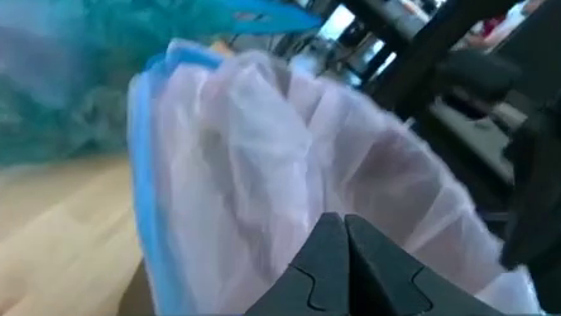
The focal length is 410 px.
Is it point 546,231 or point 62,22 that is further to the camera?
point 62,22

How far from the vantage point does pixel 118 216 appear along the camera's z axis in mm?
408

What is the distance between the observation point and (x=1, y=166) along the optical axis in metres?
0.362

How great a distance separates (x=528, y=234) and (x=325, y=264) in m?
0.205

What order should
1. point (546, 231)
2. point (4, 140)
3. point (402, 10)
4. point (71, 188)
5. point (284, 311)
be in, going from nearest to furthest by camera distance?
point (284, 311)
point (546, 231)
point (4, 140)
point (71, 188)
point (402, 10)

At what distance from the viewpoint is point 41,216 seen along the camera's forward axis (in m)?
0.362

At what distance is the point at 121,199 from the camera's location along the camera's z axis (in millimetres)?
425

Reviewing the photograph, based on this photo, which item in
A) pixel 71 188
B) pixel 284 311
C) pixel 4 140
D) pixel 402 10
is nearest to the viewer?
pixel 284 311

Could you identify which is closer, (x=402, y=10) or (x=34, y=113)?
(x=34, y=113)

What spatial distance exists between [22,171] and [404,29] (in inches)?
30.08

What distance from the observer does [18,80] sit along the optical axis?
14.20 inches

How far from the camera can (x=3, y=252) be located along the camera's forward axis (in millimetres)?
326

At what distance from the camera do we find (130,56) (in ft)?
1.319

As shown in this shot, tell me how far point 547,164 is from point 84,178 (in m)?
0.395

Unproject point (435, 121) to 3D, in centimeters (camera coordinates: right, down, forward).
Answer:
(36.2, -8.4, 93.2)

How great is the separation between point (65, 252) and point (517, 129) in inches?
14.03

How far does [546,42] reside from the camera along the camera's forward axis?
198.3cm

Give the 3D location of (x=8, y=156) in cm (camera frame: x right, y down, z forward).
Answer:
(-22.7, -0.2, 35.6)

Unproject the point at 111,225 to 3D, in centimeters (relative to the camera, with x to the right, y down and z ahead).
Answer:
(-15.8, 6.4, 39.7)

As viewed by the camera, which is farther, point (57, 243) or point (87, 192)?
point (87, 192)

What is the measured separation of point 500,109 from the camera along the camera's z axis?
250 millimetres

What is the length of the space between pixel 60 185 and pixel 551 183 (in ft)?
1.310

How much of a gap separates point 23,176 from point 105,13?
0.533 feet
